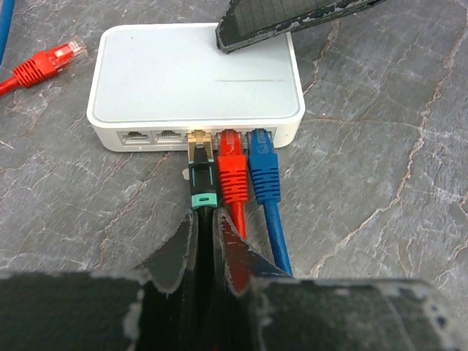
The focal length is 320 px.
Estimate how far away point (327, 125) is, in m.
0.174
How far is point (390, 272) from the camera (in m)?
0.143
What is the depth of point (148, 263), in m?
0.084
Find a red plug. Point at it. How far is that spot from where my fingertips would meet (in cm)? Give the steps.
Where the fingertips would meet: at (207, 215), depth ≈ 14.9 cm
Red plug: at (231, 157), depth ≈ 14.6 cm
Ahead = object depth − fingertip depth = 14.6 − 14.9 = -0.3 cm
Right of the fingertips ≈ 1.1 cm
Down from the fingertips ≈ -2.7 cm
Distance = √(ahead² + right² + down²) = √((-0.3)² + 1.1² + (-2.7)²) = 2.9 cm
